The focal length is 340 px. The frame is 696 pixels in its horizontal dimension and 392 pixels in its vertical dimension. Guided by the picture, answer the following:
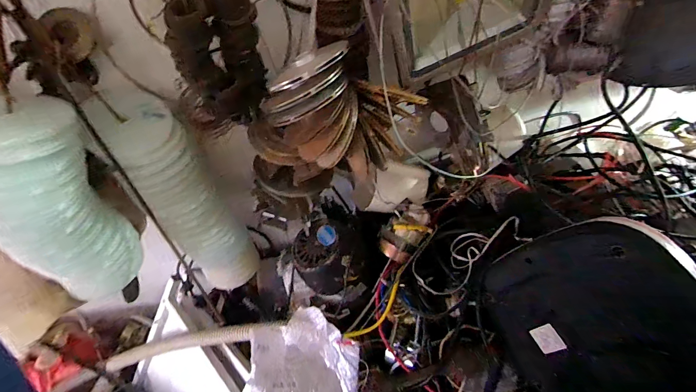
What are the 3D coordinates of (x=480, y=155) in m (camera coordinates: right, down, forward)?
(0.228, -0.069, 0.583)

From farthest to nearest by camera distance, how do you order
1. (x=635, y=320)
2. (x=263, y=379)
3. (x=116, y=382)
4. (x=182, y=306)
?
(x=116, y=382), (x=182, y=306), (x=263, y=379), (x=635, y=320)

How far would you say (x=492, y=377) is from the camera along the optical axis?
0.563 meters

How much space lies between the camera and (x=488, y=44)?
0.478 m

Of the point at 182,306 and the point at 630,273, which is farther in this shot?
the point at 182,306

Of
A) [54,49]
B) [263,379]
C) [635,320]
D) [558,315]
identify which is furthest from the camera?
[263,379]

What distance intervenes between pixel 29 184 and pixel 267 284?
565mm

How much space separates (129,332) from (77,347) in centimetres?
11.5

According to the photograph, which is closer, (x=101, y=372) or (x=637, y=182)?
(x=637, y=182)

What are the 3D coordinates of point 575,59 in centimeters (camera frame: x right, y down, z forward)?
(33.9, -20.3, 50.7)

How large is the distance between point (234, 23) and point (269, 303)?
636mm

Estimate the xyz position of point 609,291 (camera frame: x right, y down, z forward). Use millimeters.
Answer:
(346, 127, 452)

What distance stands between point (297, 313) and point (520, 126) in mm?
584

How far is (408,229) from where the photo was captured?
65.1 centimetres

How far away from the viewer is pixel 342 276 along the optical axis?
0.637 meters

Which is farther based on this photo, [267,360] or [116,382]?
[116,382]

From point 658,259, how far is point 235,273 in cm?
71.9

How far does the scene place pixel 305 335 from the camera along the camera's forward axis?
2.185 ft

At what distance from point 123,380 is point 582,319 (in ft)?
3.603

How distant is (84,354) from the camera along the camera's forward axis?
90.0cm

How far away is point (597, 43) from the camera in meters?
0.463

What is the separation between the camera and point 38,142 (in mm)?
356

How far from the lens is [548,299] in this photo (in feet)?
1.730
